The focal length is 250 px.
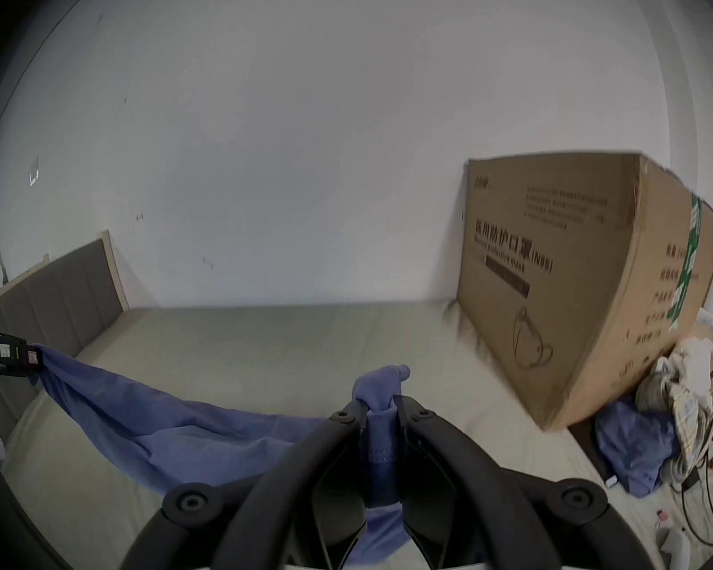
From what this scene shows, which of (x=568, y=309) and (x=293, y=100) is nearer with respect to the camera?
(x=568, y=309)

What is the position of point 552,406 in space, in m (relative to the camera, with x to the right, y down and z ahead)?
(0.351, 0.224, 0.333)

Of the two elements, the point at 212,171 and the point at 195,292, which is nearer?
the point at 212,171

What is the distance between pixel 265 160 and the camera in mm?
725

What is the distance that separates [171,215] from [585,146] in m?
1.634

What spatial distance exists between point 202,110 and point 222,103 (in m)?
0.084

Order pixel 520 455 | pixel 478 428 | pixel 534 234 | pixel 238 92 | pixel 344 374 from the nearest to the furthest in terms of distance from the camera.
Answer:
pixel 520 455 < pixel 478 428 < pixel 534 234 < pixel 344 374 < pixel 238 92

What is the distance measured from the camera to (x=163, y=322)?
2.616 feet

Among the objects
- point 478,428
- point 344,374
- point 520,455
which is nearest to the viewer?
point 520,455

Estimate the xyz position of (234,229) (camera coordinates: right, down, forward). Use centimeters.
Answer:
(-42.7, -19.2, 81.3)

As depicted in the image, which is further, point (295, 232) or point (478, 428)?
point (295, 232)

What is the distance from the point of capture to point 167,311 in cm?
87.9

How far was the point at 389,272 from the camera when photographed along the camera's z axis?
0.870 metres

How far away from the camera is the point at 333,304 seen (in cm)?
89.5

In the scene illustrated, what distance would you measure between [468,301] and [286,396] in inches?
24.35

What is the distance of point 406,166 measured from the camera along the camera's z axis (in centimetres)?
72.9

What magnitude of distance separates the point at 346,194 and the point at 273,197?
239 mm

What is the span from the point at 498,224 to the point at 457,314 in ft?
1.109

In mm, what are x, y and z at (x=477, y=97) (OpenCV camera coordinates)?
(373, -620, 617)

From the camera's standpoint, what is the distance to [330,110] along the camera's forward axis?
66.3 cm

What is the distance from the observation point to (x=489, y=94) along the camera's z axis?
60.7cm

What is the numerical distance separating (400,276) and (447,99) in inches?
24.58

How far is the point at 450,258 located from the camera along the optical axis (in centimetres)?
84.6
